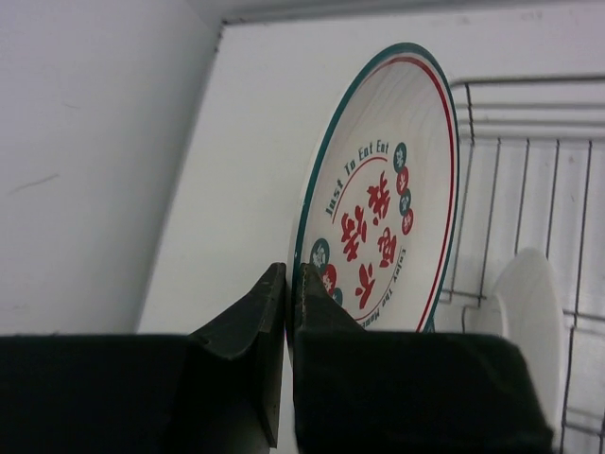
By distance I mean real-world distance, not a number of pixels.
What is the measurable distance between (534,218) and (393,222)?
0.283 metres

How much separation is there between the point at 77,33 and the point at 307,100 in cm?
33.6

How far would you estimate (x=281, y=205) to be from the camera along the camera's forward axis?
548 mm

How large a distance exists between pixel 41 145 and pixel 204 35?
36.3cm

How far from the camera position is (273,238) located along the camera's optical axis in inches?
21.31

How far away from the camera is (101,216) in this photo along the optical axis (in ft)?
1.928

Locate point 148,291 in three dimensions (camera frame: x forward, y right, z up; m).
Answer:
(0.611, -0.259, -0.099)

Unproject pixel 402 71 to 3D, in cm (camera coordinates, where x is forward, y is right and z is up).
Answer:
(17.9, 4.8, 7.9)

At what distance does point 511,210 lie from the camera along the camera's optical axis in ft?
1.412

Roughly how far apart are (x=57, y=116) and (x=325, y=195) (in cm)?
51.6

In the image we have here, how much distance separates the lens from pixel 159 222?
67.7 cm

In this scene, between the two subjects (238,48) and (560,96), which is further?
(238,48)

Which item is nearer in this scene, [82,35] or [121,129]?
[82,35]

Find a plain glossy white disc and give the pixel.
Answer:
(525, 323)

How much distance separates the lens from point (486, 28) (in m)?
0.488

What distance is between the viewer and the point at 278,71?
1.980 ft

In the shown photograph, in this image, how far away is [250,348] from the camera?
0.070 metres

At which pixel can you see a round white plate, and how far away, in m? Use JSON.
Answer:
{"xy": [383, 237], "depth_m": 0.221}
